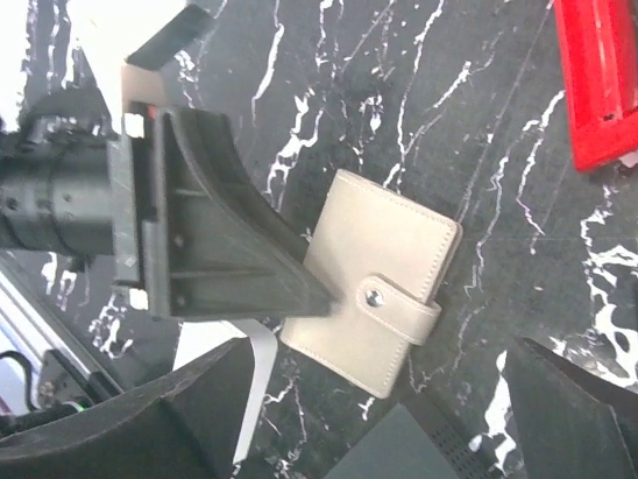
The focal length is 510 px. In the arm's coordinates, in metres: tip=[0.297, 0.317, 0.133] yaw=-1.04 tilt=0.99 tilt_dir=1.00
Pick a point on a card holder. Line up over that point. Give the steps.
Card holder: at (382, 247)
Where the gripper would land: (513, 316)
Gap right in the picture ≈ -0.062 m
Gap up in the picture ≈ 0.034 m
Picture right, in the arm's axes = (cos(yaw), sin(yaw)) = (cos(-1.04), sin(-1.04)) = (0.506, -0.862)
Picture up, in the arm's axes = (-sin(yaw), cos(yaw)) = (0.862, 0.506)
Move = gap right × picture right + gap up × picture up = -0.062 × (0.506, -0.862) + 0.034 × (0.862, 0.506) = (-0.002, 0.071) m
New position = tip + move = (0.297, 0.317) + (-0.002, 0.071) = (0.295, 0.388) m
Distance to move = √((-0.002)² + 0.071²) = 0.071 m
Lined up before moving (within 0.02 m)? 0.071 ≥ 0.02, so no
